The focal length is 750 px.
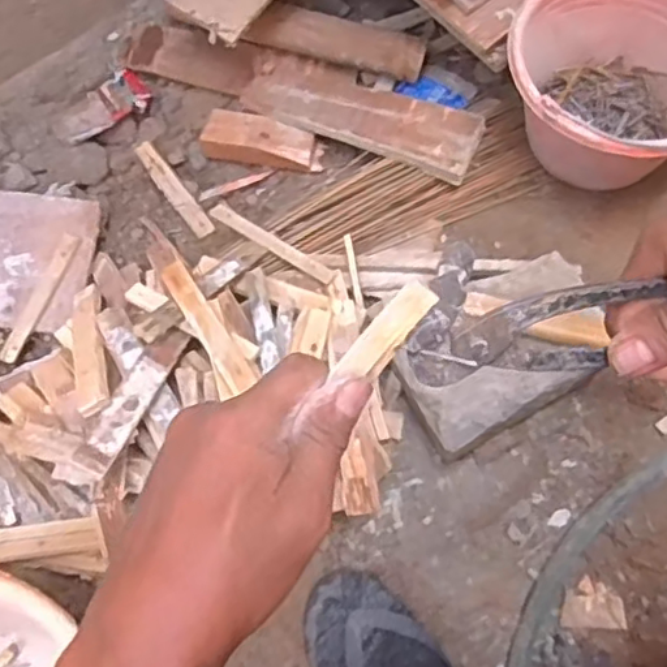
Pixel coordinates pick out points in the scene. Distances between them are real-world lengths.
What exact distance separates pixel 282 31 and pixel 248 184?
8.36 inches

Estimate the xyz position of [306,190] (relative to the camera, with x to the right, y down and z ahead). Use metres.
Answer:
(-0.034, -0.187, 0.975)

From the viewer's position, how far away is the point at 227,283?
0.814 m

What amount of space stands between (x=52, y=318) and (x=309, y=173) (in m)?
0.357

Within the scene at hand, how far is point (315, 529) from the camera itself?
0.290 m

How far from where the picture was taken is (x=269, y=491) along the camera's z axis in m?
0.278

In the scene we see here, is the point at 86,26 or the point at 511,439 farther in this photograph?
the point at 86,26

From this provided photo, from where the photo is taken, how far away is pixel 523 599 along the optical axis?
788 mm

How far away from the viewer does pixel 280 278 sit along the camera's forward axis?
857 mm

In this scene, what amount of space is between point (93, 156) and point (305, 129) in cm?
28.8

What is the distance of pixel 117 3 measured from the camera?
1053 millimetres

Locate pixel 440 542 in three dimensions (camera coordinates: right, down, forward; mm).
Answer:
(115, 218, 807)

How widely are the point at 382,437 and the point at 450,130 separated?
0.384 meters

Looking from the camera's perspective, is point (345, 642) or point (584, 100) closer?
point (345, 642)

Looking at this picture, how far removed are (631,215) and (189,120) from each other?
601mm

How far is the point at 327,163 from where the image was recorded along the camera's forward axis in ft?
3.211

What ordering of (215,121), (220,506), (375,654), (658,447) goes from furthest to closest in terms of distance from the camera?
(215,121)
(658,447)
(375,654)
(220,506)

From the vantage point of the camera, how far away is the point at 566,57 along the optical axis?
0.925m

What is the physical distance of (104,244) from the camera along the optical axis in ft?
3.181

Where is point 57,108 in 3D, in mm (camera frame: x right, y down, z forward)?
(-373, -308, 1044)

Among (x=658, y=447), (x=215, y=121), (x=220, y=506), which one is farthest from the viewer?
(x=215, y=121)

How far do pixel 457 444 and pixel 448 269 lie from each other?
0.175 m

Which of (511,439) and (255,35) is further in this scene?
(255,35)
